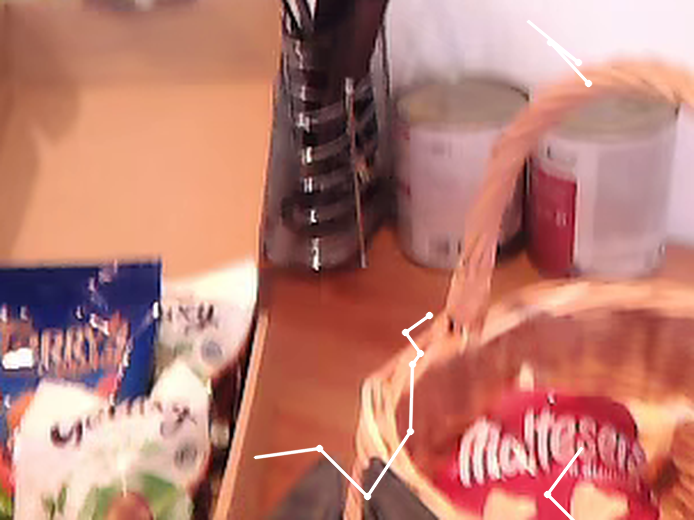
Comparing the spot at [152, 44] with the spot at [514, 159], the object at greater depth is the spot at [152, 44].
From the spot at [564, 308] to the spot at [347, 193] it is 29.4 cm.
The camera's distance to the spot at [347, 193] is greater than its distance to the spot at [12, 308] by 20.2 cm.
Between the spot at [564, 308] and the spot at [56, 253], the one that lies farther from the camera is the spot at [56, 253].
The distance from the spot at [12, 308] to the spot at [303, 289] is 24.9 cm.
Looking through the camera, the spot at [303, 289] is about 77.1 cm away.
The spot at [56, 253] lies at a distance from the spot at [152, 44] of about 16.6 cm.
